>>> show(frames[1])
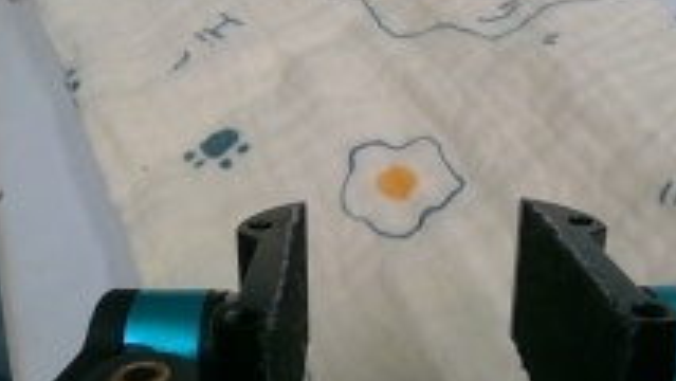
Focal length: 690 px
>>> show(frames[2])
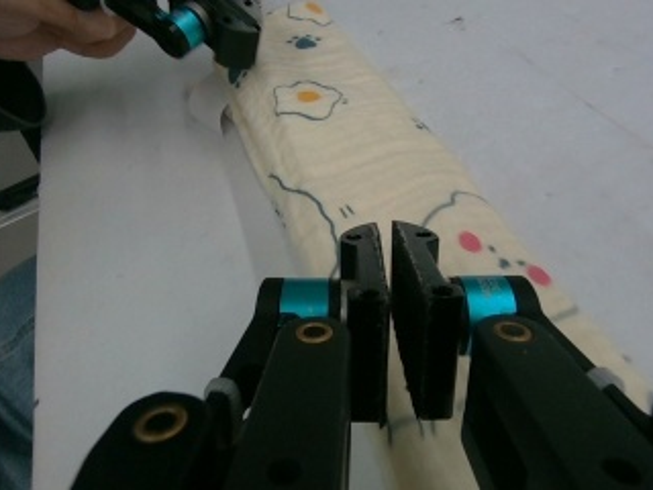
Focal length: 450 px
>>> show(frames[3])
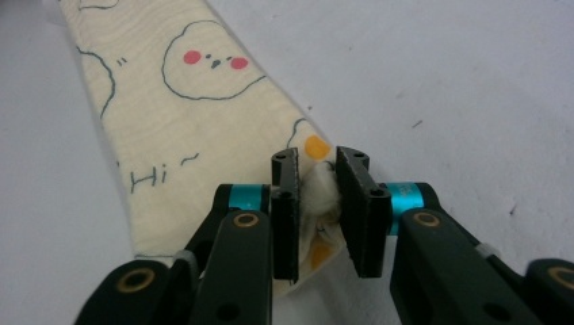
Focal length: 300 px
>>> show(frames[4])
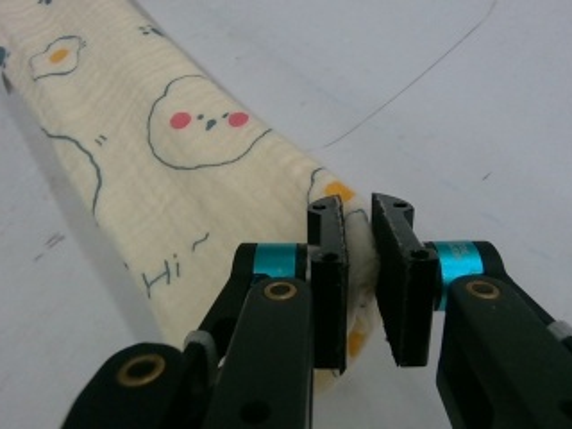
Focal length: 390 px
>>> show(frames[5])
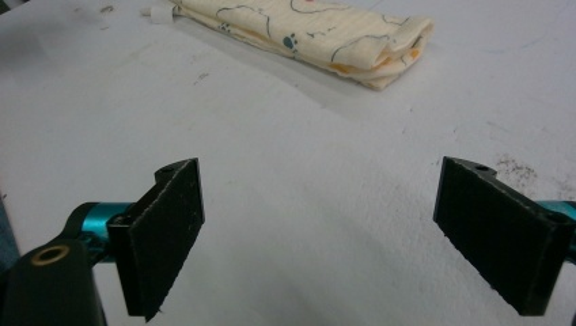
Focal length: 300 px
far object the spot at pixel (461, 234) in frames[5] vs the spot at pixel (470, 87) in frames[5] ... The spot at pixel (470, 87) in frames[5].
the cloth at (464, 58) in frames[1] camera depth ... 168 mm.
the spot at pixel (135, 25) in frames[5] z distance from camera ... 332 mm.
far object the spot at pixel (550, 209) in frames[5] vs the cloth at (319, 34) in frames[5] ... The cloth at (319, 34) in frames[5].
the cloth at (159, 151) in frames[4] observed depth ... 142 mm.
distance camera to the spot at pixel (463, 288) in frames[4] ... 67 mm.
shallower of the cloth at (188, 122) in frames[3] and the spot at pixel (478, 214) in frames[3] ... The spot at pixel (478, 214) in frames[3].
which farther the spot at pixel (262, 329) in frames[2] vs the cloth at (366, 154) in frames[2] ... The cloth at (366, 154) in frames[2].
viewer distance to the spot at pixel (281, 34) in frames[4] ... 208 mm.
